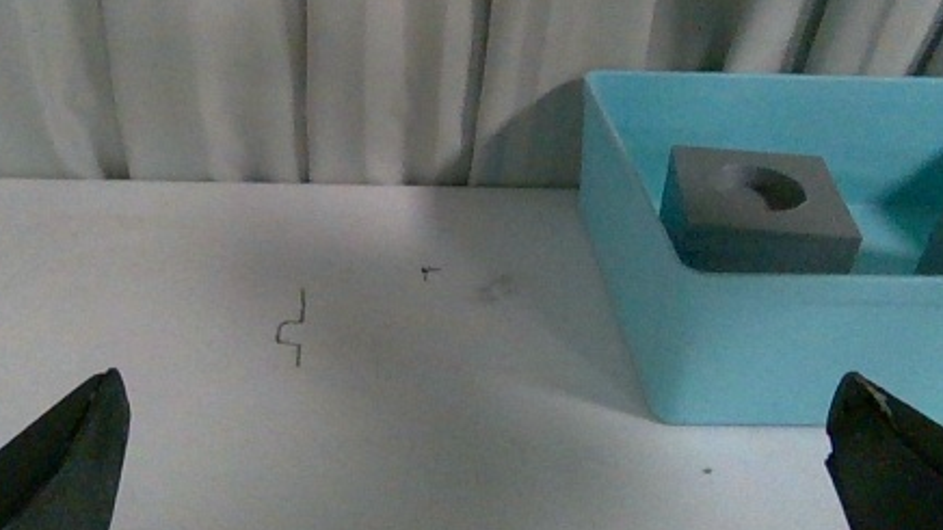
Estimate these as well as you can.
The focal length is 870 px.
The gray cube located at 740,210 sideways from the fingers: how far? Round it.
right 19 centimetres
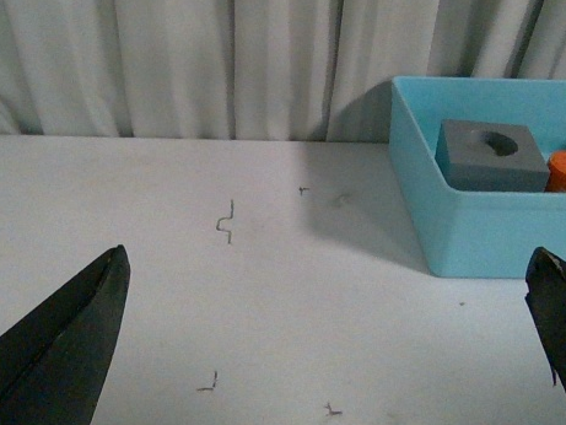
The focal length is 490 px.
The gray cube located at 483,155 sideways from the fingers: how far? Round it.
right 20 centimetres
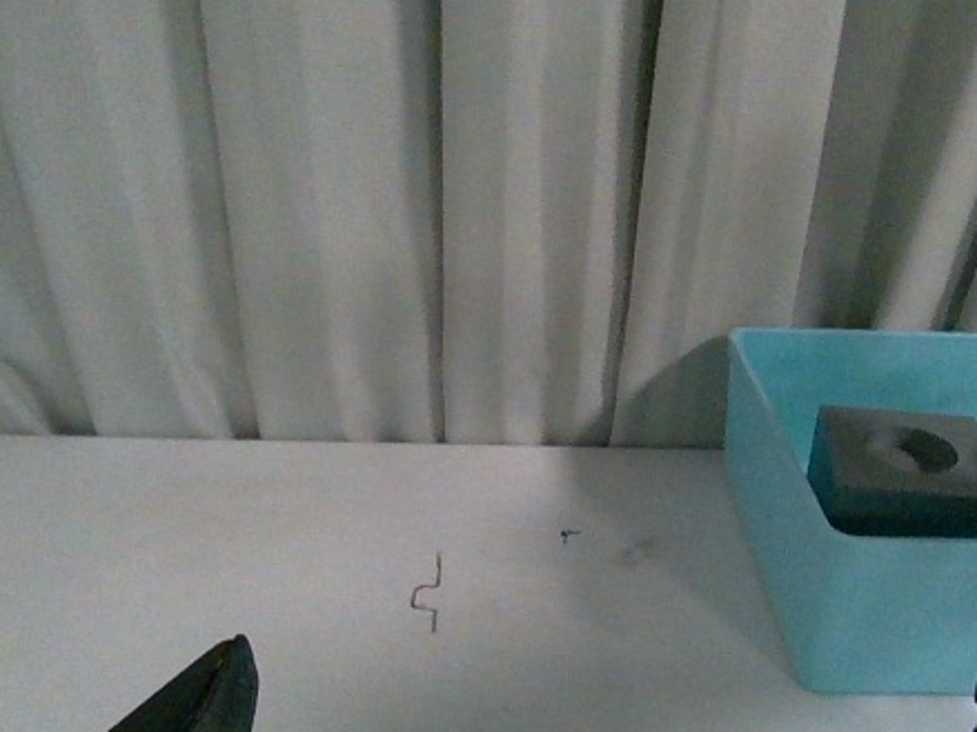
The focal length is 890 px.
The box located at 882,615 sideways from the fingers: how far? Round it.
right 16 centimetres
